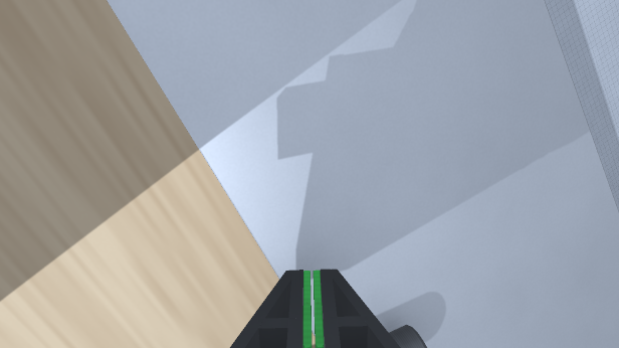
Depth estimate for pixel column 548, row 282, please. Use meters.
0.146 meters, roughly.
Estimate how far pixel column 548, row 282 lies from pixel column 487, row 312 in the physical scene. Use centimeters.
Roughly 2.6 centimeters.
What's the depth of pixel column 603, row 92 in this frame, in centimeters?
Estimated at 102.5 centimeters.
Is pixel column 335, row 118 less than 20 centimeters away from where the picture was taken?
Yes
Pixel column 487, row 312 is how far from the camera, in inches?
It's about 5.6 inches away.
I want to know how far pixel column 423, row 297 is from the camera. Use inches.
Around 5.2 inches.
